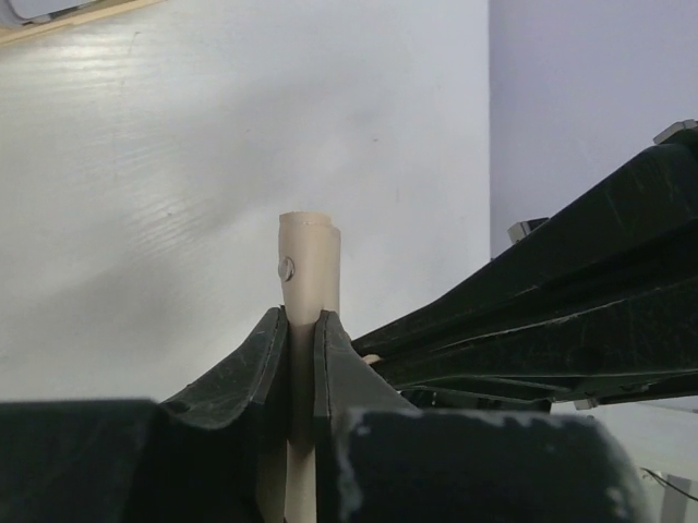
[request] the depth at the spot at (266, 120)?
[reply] The camera sees the spot at (266, 120) at a depth of 29 centimeters.
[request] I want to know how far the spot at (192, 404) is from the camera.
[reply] The spot at (192, 404) lies at roughly 7 centimeters from the camera.
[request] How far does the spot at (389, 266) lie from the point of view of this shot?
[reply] The spot at (389, 266) lies at roughly 46 centimeters from the camera.
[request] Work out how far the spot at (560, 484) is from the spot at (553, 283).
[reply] The spot at (553, 283) lies at a distance from the spot at (560, 484) of about 12 centimeters.
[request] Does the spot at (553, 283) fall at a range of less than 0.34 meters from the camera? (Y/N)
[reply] Y
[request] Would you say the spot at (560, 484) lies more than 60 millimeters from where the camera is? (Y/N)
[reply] N
